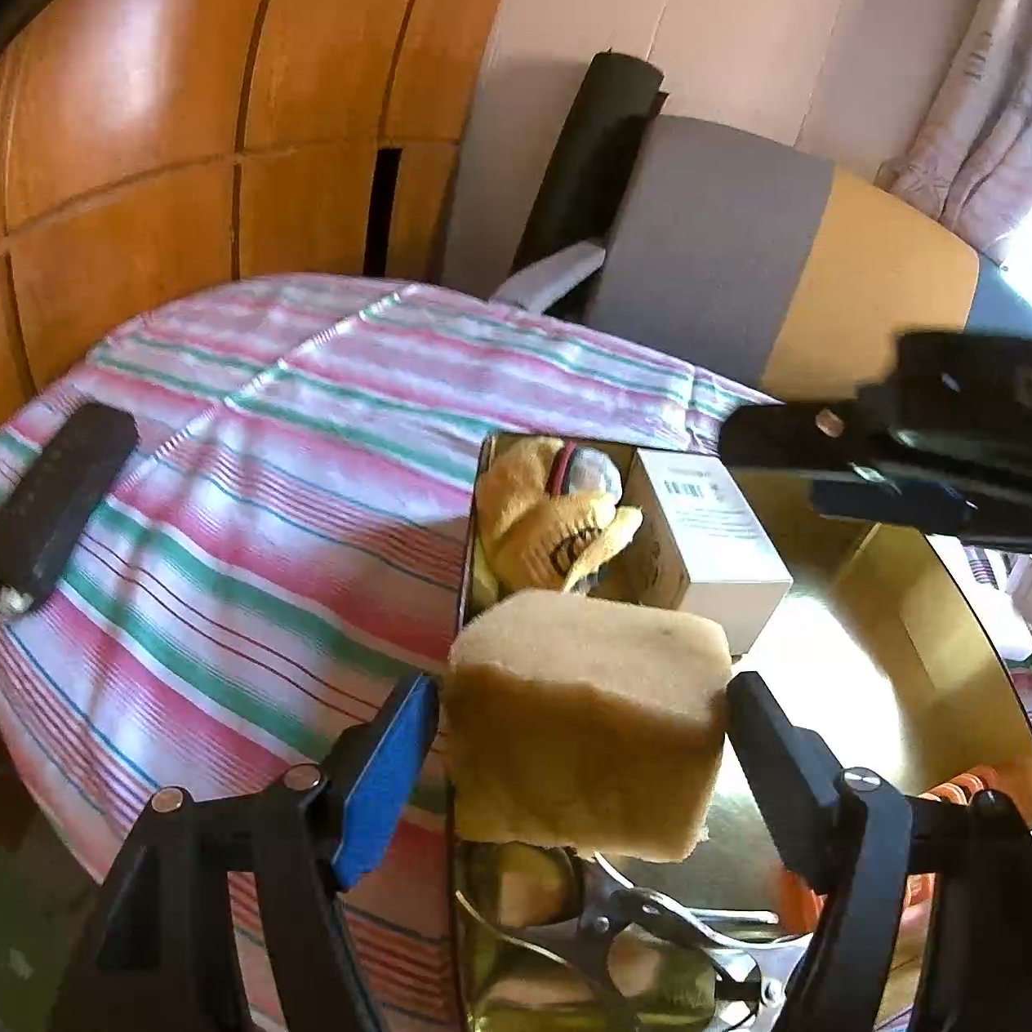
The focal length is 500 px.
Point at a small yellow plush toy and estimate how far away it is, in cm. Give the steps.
Pixel: (552, 521)
Opposite edges: (478, 514), (641, 514)
Size in pixels = 641 - 478 = 163 px
True size ≈ 6.5 cm
Distance from the camera = focal length · true size / size in pixels = 500 · 6.5 / 163 = 19.9 cm
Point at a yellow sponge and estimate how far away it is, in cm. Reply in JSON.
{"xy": [584, 709], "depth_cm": 10.4}
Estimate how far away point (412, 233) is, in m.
0.979
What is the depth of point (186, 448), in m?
0.242
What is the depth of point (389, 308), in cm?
43.6
